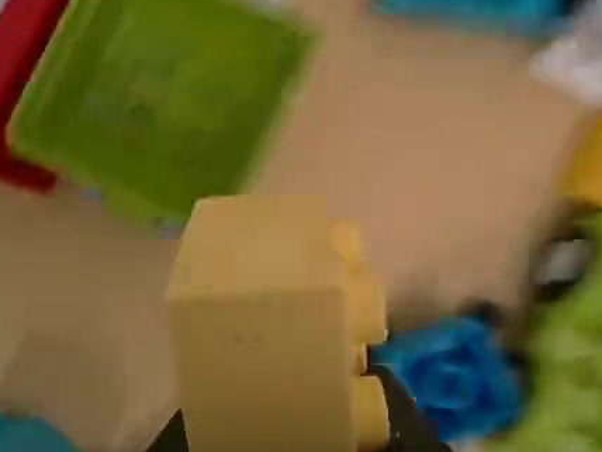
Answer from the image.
[INFO] farther from viewpoint the yellow block at (x=260, y=351) vs the point at (x=24, y=249): The point at (x=24, y=249)
[INFO] sensor-to-point at (x=581, y=333) distance: 0.190m
[INFO] the point at (x=90, y=449) depth (from camera): 0.198m
[INFO] closer to viewer the point at (x=120, y=449) vs the point at (x=237, y=238): The point at (x=237, y=238)
[INFO] the point at (x=487, y=34) depth (from camera): 0.211m
[INFO] camera range to the point at (x=566, y=106): 0.214m
